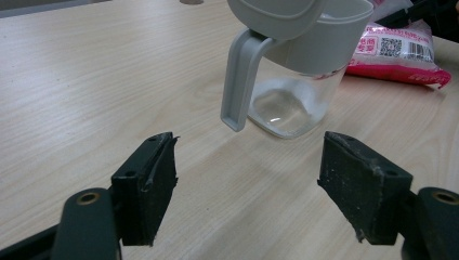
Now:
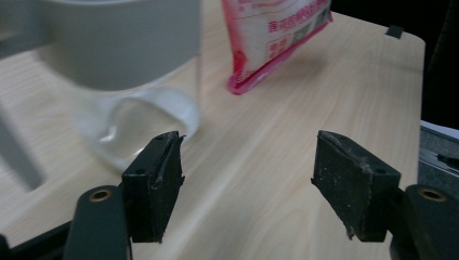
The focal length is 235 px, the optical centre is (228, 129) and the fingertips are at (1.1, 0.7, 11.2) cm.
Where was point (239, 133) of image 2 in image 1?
[353, 124]
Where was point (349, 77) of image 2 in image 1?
[447, 94]
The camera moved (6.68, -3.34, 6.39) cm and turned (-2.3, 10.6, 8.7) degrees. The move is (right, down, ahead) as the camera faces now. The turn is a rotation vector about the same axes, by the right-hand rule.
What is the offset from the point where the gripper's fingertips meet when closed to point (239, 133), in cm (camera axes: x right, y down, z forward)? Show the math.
Match in image 1: (353, 124)
Lens distortion: small
Without the rotation = (353, 124) rotated by (2.3, -10.6, -8.7) degrees = (299, 101)
Disparity in x = 299 − 239 = 60 px
Pixels from centre = 299 − 228 = 71 px
Depth = (focal length × move right − pixels from centre × move ahead) / disparity = (235 × 6.68 − 71 × 6.39) / 60 = (1569.8 − 453.69) / 60 = 1116.11 / 60 = 18.6 cm
Right of the camera = (x − centre x) × depth / focal length = (239 − 228) × 18.6 / 235 = 0.9 cm
Down from the camera = (y − centre y) × depth / focal length = (133 − 129) × 18.6 / 235 = 0.3 cm
From the fingertips = (right, down, depth) − fingertips = (0.9, 0.3, 18.6) − (1.1, 0.7, 11.2) = (-0.2, -0.4, 7.4) cm
If I closed now, would that point be between the fingertips? no
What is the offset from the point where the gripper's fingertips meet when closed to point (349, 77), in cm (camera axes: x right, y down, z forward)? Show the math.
Match in image 1: (447, 94)
Lens distortion: small, but there's too little parallax to triangulate reliably
Depth ≈ 26.0 cm
Right of the camera = (x − centre x) × depth / focal length = (349 − 228) × 26.0 / 235 = 13.4 cm
Down from the camera = (y − centre y) × depth / focal length = (77 − 129) × 26.0 / 235 = -5.8 cm
From the fingertips = (right, down, depth) − fingertips = (13.4, -5.8, 26.0) − (1.1, 0.7, 11.2) = (12.3, -6.5, 14.8) cm
If I closed now, would that point be between the fingertips? no
